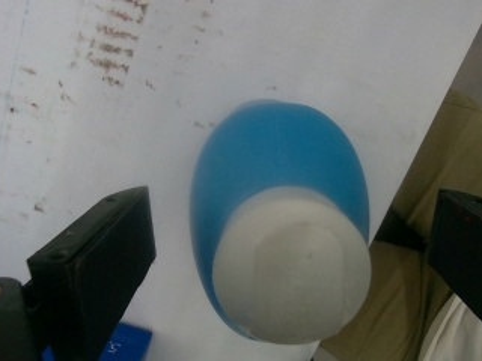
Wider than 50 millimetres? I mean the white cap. no
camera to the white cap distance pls Seen from the camera, the white cap lies at a depth of 59 millimetres.
